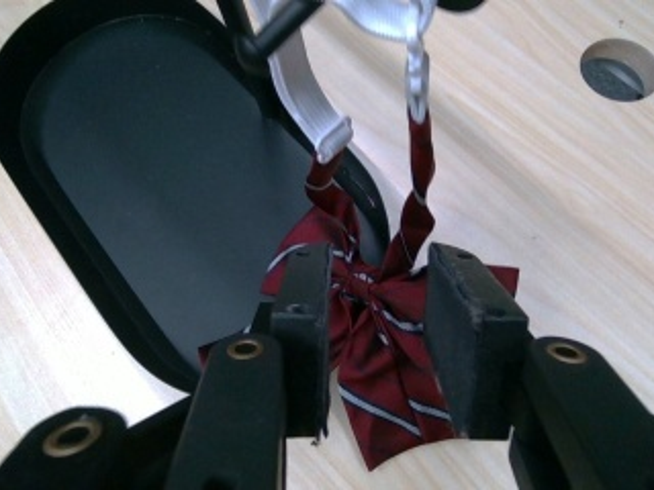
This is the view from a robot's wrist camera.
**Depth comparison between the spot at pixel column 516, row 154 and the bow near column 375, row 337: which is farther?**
The more distant is the spot at pixel column 516, row 154.

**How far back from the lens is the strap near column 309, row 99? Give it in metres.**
Estimated at 0.135 m.

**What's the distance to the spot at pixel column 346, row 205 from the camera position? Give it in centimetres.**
22.3 cm, roughly.

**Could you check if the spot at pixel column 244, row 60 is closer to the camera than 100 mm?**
Yes.

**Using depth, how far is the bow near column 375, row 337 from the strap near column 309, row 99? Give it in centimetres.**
About 11.2 cm.

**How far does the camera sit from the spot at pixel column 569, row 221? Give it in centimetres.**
24.9 cm.

